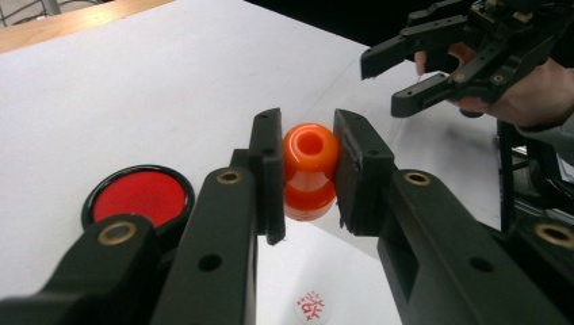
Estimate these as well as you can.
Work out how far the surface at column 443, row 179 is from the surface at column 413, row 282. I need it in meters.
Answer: Approximately 0.237 m.
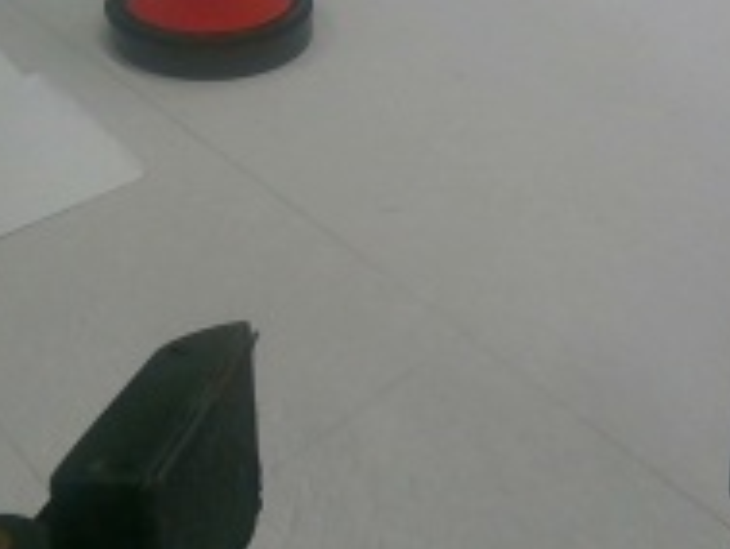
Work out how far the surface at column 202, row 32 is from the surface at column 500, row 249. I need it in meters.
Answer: Approximately 0.123 m.
